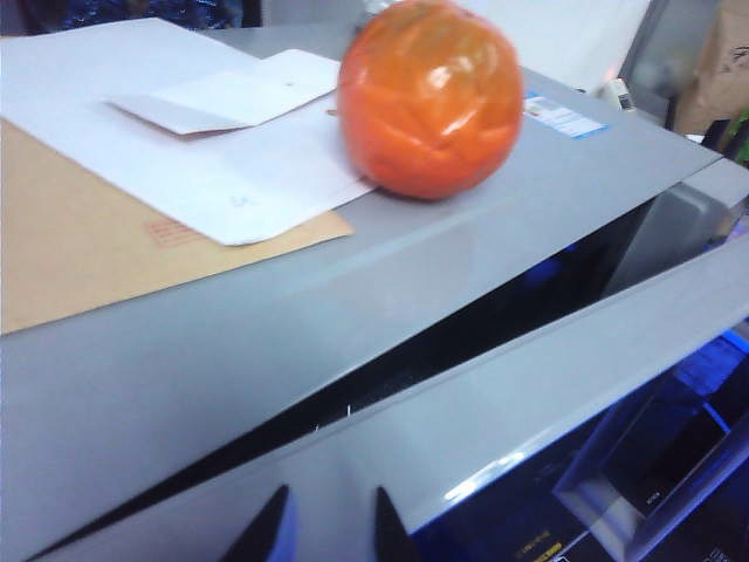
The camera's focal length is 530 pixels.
Query: What move in the plane normal to the approach direction makes the tool tip face the orange head-on, in inches?
Result: 1 inch right and 2 inches up.
